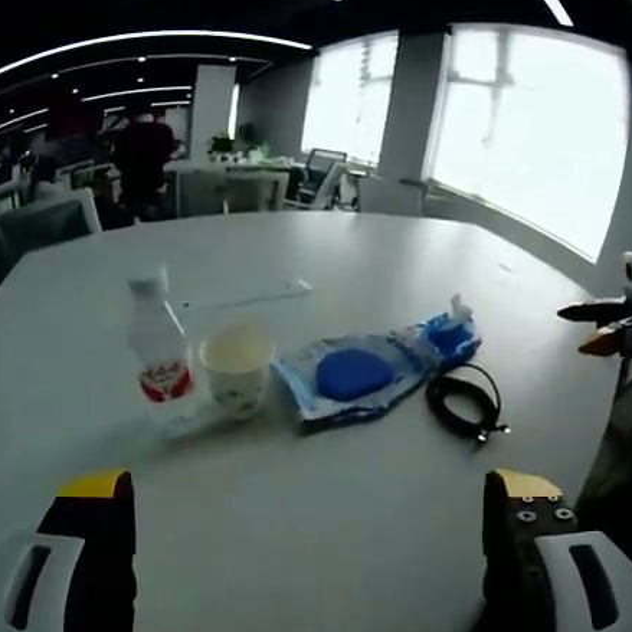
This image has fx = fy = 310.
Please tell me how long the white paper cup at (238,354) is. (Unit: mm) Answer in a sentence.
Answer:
End to end, the white paper cup at (238,354) spans about 95 mm.
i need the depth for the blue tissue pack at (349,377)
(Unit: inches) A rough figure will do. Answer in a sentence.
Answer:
The blue tissue pack at (349,377) is at a depth of 14 in.
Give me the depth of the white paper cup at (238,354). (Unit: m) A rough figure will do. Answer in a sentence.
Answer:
The white paper cup at (238,354) is at a depth of 0.28 m.
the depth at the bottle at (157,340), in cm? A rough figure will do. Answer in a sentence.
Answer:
The distance from the camera to the bottle at (157,340) is 21 cm.
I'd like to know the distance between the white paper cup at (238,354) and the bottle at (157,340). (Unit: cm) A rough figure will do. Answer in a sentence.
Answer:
The Euclidean distance from the white paper cup at (238,354) to the bottle at (157,340) measures 9 cm.
